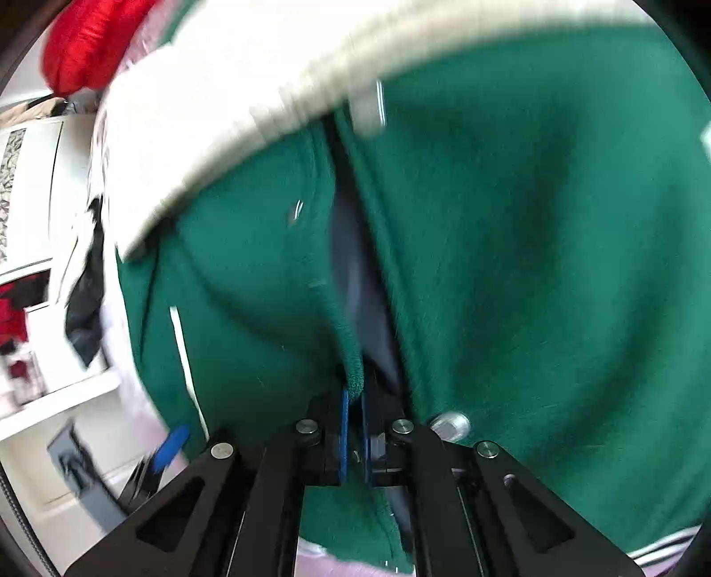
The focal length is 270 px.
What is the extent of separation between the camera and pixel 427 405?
0.341 feet

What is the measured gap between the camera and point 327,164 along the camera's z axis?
0.332 feet

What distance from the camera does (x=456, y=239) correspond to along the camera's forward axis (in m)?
0.093

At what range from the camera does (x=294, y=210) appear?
10.6cm

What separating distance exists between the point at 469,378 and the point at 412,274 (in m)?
0.048

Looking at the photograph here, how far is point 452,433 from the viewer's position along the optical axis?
10.0 cm

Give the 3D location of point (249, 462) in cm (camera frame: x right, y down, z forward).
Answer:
(-2.9, 4.5, 6.3)

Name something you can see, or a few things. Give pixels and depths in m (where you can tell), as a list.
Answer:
- snap button (449, 424): 0.101 m
- cream sleeve (231, 111)
- jacket (555, 244)
- red garment (89, 40)

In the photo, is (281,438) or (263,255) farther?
(263,255)

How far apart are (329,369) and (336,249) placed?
0.051 metres

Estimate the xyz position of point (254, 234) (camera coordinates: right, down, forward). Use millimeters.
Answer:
(-44, -30, 113)

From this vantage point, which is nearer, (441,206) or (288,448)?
(288,448)

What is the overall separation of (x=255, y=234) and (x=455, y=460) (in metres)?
0.115

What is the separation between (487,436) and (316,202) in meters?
0.121

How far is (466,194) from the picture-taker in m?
0.089

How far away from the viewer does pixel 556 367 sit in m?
0.085

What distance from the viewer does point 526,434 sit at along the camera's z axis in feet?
0.302

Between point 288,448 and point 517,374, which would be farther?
point 517,374
